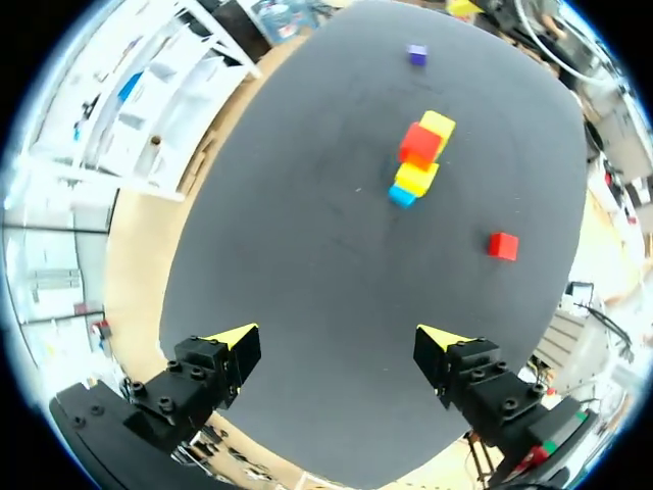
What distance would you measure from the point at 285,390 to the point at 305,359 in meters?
0.083

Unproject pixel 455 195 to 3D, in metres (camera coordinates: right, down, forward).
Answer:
(0.163, -0.074, 0.255)

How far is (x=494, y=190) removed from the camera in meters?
0.241

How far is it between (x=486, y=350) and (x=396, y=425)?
32.8 cm

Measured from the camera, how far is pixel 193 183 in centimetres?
125.4

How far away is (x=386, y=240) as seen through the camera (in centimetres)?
27.6

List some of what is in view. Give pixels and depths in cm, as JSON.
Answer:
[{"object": "loose red cube", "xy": [502, 246], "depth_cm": 21.2}]

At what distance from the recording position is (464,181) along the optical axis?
0.252 metres

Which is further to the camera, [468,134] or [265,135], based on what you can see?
[265,135]

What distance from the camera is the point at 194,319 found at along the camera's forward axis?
0.347 metres

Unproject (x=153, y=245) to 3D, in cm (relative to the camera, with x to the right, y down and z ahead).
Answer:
(-156.7, -3.5, 135.1)

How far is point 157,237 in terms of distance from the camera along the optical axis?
4.392ft

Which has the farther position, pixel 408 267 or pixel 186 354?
pixel 408 267

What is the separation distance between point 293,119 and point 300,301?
293 millimetres

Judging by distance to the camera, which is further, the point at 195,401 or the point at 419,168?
the point at 419,168

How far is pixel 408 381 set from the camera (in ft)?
0.860

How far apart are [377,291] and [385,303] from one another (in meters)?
0.020

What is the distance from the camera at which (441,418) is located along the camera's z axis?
0.803ft
